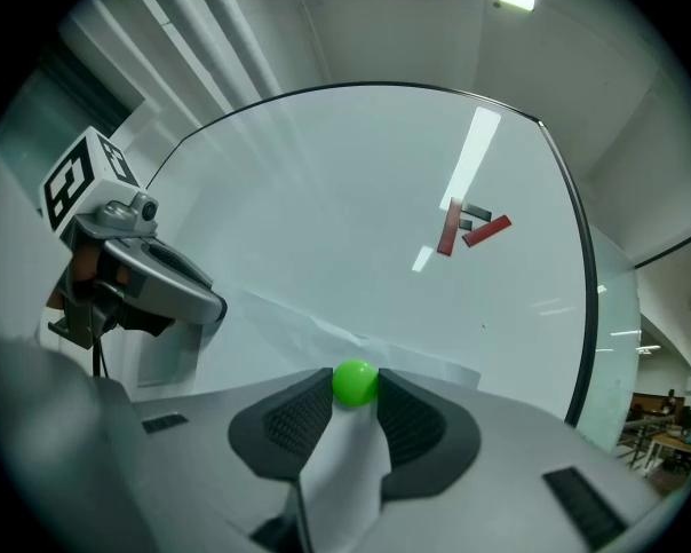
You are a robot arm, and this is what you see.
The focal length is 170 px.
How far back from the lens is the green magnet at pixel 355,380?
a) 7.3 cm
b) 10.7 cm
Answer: b
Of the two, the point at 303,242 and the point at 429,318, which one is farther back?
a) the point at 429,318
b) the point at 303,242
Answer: b
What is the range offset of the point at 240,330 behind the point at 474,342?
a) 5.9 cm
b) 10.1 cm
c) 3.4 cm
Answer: c
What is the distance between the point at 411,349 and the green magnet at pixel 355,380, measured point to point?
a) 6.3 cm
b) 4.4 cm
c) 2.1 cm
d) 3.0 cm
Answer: b
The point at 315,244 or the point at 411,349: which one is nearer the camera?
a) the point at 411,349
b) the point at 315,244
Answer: a
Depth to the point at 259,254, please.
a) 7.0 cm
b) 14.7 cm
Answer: b
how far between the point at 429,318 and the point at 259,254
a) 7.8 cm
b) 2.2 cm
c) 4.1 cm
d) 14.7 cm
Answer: d
